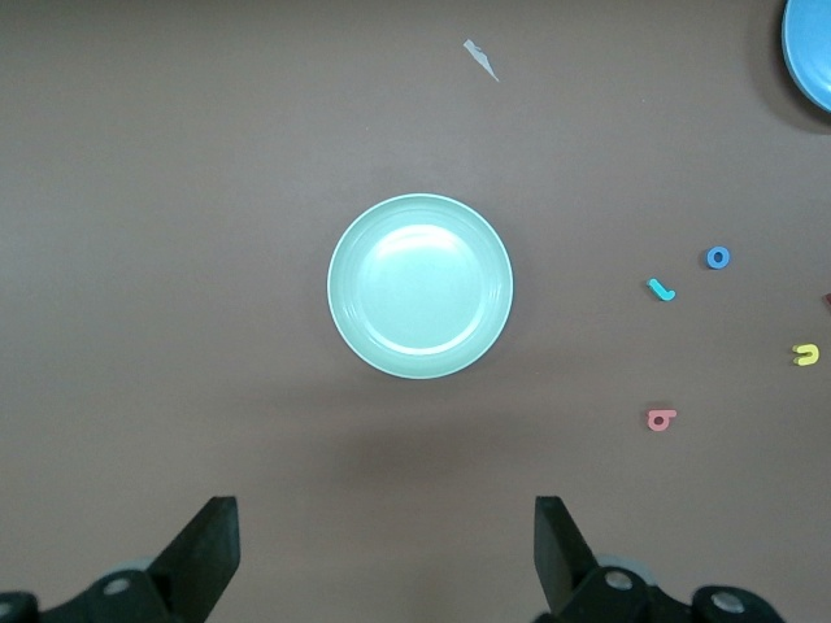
how far in front of the tool tip is the green plate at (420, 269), along the approach
(in mm) A rough figure will do. Say it as you would aloud. Three hundred ninety-eight millimetres.
Before grasping, in my camera's picture, do I need to go up or down to point straight at the green plate? Up.
Which way must you shift to be aligned with the green plate: left or right? Right.
